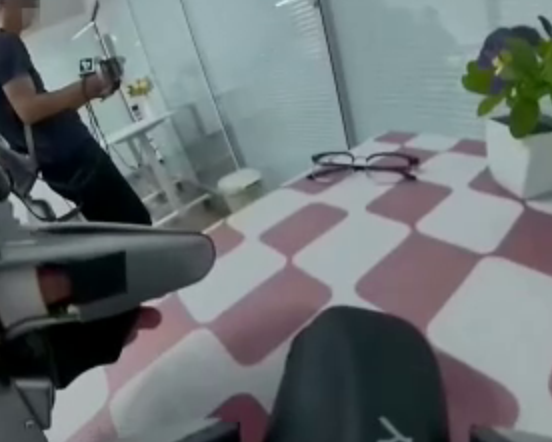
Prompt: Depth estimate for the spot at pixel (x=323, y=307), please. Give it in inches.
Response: 7.6

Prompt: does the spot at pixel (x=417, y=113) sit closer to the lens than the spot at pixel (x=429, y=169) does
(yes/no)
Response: No.

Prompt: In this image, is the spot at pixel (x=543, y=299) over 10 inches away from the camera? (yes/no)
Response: No.

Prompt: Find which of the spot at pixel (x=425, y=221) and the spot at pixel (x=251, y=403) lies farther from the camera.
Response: spot at pixel (x=425, y=221)

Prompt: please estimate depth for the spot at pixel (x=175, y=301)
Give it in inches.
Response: 10.2

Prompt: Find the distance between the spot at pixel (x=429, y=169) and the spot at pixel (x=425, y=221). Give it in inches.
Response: 4.5

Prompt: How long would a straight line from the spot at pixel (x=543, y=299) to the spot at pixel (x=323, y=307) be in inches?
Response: 5.6

